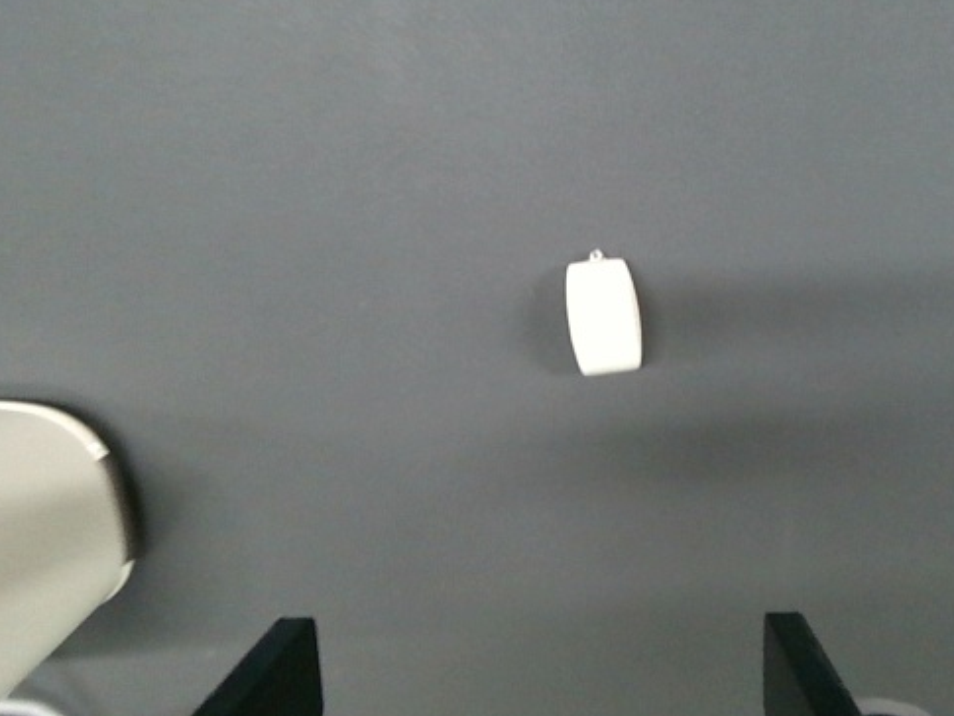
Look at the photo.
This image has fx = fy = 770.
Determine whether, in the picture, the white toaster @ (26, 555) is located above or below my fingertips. above
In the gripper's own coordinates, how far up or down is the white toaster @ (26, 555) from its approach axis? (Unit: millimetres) down by 45 mm
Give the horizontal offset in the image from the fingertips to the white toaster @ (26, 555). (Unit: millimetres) left by 270 mm
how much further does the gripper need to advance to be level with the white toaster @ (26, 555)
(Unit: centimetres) 20.5 cm
